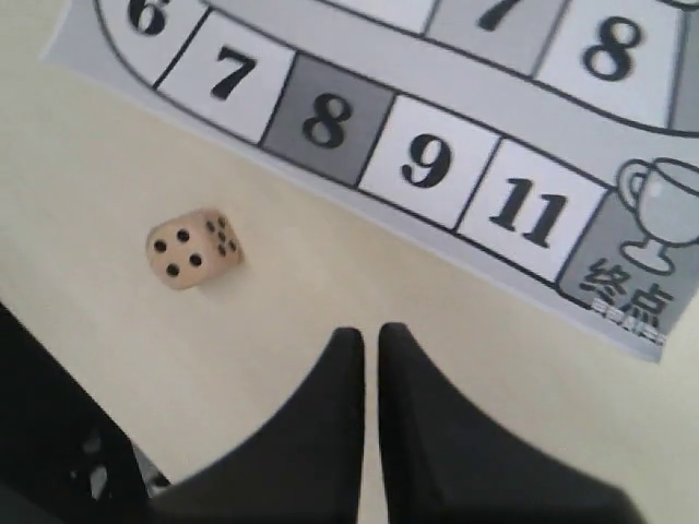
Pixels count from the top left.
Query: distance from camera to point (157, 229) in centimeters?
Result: 22.8 cm
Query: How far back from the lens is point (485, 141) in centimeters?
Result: 21.9 cm
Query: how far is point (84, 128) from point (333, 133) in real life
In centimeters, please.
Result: 11.5 cm
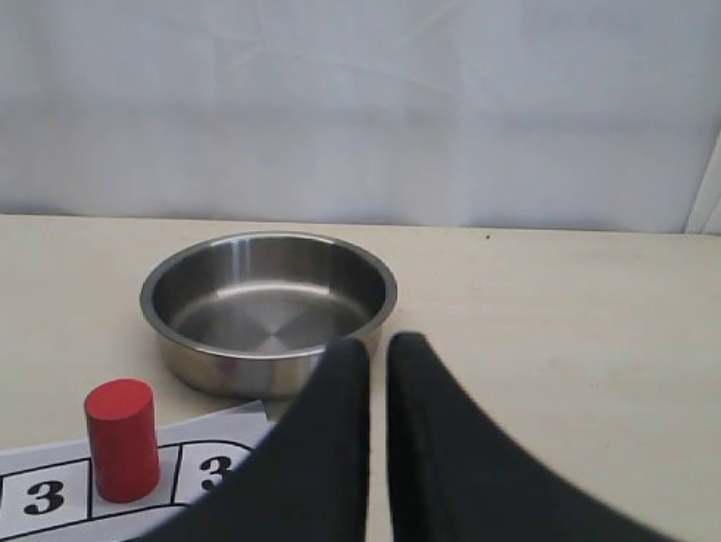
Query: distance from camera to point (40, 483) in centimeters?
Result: 40.0 cm
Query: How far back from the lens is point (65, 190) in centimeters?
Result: 68.9 cm
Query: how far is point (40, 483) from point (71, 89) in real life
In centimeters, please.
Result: 37.0 cm
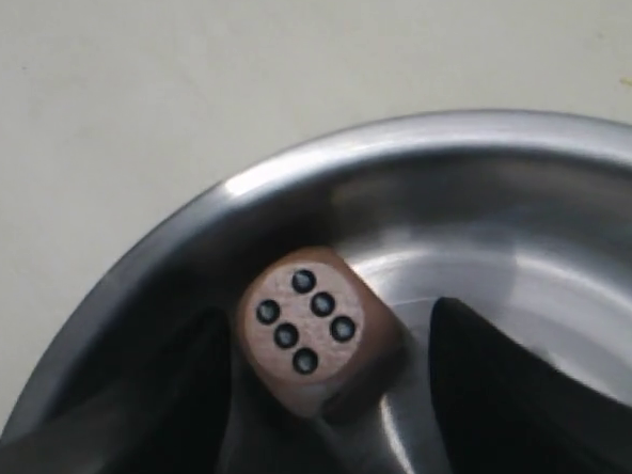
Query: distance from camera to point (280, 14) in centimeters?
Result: 16.5 cm
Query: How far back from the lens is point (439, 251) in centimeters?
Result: 12.9 cm
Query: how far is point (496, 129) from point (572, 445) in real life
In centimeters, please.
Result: 6.4 cm
